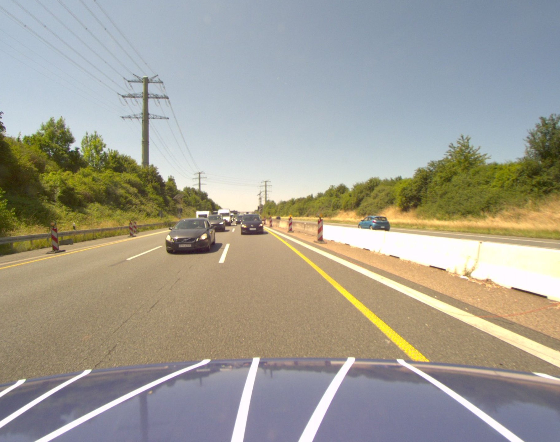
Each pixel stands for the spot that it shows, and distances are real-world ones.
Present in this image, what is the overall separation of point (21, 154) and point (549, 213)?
159 ft

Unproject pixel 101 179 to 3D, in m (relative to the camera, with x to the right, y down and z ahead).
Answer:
(-25.09, -5.80, 37.02)

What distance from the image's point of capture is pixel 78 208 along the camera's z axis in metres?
26.4

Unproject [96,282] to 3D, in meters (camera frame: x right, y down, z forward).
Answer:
(-4.90, 1.62, 7.05)

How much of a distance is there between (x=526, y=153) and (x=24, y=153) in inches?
2021

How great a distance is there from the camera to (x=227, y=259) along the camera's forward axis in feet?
34.4

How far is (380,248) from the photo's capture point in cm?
1060

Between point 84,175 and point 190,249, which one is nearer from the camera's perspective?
point 190,249

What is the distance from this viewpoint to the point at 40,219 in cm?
1999

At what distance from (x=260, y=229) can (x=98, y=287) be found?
1539 centimetres

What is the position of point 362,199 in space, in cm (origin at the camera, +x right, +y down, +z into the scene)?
(1967, -527, 7048)

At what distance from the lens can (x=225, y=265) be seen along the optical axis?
916 centimetres

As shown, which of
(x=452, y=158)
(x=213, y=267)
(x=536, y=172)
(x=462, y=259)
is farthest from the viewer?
(x=452, y=158)

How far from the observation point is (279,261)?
9585 millimetres

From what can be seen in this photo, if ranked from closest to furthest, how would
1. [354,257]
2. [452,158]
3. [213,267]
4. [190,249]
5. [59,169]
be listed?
[213,267] → [354,257] → [190,249] → [59,169] → [452,158]

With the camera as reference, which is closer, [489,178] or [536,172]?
[536,172]

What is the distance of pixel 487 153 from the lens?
1627 inches

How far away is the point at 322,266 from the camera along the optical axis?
338 inches

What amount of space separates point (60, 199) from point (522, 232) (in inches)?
1542

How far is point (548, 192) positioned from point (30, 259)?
40927mm

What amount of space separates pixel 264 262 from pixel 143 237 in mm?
16236

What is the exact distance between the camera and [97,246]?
15866 millimetres

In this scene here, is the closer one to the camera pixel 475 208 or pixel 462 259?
pixel 462 259
